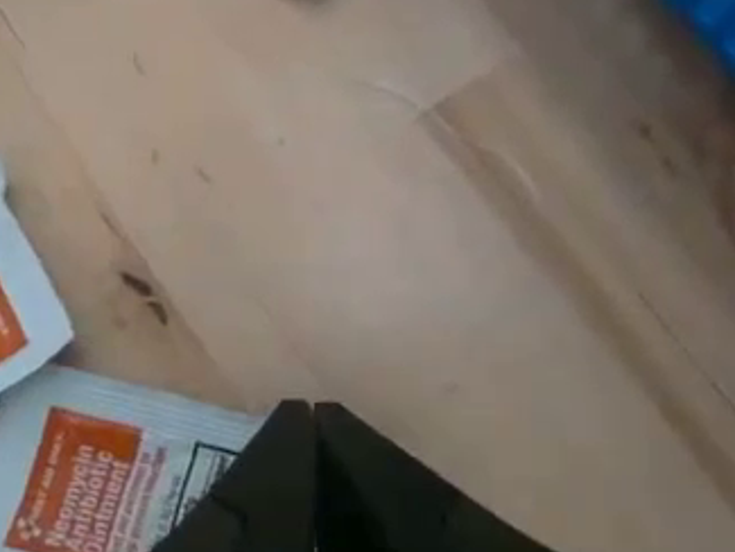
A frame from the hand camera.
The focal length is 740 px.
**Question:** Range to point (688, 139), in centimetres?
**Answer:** 11.7 cm

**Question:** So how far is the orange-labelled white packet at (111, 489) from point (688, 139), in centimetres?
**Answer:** 9.8 cm

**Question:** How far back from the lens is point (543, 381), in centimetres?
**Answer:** 10.8 cm

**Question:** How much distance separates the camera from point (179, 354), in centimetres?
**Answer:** 10.3 cm

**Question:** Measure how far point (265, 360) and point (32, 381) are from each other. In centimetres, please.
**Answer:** 3.4 cm

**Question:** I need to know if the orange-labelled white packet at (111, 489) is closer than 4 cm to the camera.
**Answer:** no

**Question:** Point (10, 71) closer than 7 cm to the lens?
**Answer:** no

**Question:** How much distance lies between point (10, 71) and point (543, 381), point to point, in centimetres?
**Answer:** 9.3 cm

